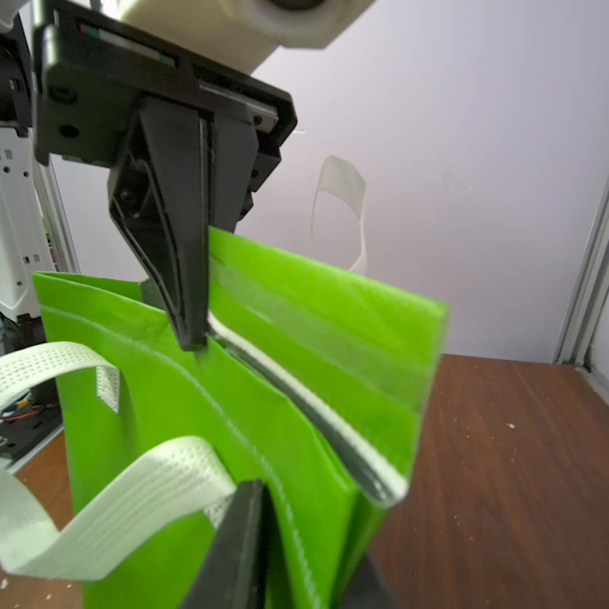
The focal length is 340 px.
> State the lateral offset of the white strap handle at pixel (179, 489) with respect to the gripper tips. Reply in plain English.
The lateral shift required before the jaws line up with the white strap handle at pixel (179, 489) is 1.1 in to the left.
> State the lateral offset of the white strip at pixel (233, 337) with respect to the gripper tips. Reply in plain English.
The lateral shift required before the jaws line up with the white strip at pixel (233, 337) is 0.4 in to the left.
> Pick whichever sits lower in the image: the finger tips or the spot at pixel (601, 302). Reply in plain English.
In the image, the finger tips appear lower than the spot at pixel (601, 302).
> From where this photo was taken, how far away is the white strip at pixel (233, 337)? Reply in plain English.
The distance between the camera and the white strip at pixel (233, 337) comes out to 4.0 in.
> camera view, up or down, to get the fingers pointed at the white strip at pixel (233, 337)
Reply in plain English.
For the jaws to point directly at the white strip at pixel (233, 337), the camera frame direction is up.
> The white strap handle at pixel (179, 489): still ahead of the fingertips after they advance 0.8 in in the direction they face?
No
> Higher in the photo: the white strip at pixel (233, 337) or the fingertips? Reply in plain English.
In the photo, the white strip at pixel (233, 337) appears higher than the fingertips.
